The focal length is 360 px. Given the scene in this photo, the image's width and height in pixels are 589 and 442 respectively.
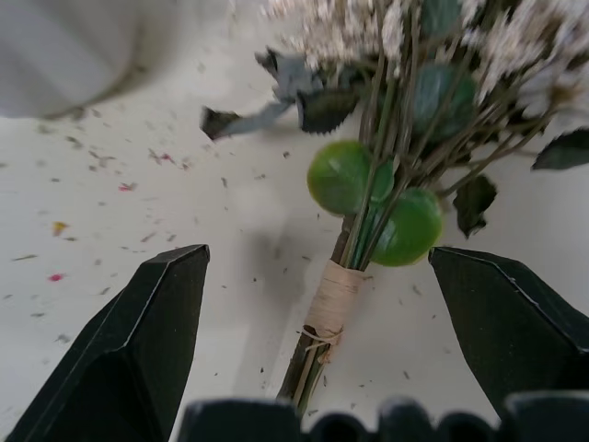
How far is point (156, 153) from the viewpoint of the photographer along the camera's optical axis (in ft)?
0.482

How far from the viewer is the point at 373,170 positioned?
0.118 meters

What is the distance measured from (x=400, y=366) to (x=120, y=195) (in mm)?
126

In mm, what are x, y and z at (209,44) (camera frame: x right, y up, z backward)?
(-36, 77, -158)

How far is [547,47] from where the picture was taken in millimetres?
117

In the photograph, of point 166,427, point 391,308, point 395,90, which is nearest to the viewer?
point 166,427

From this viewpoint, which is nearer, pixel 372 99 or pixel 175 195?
pixel 372 99

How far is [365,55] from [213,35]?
0.259 ft

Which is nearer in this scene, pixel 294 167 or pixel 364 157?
pixel 364 157

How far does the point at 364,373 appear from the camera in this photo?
5.28 inches

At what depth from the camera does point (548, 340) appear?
6.2cm

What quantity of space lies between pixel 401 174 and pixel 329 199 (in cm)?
2.5

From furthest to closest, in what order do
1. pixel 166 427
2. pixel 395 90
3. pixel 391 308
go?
pixel 391 308 > pixel 395 90 > pixel 166 427

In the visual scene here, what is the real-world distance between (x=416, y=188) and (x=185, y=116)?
9.6 cm

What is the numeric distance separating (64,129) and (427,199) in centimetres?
14.2

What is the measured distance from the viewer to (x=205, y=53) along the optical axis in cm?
15.7

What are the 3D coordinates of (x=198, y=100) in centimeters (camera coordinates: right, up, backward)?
(-3.9, 5.0, -15.2)

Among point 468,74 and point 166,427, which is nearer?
point 166,427

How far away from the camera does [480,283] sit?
0.268ft

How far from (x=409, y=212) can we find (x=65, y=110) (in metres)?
0.141

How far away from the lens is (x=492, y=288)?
0.252 feet

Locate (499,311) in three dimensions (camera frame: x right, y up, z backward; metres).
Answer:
(0.043, -0.019, -0.075)

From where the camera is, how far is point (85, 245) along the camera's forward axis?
0.453ft
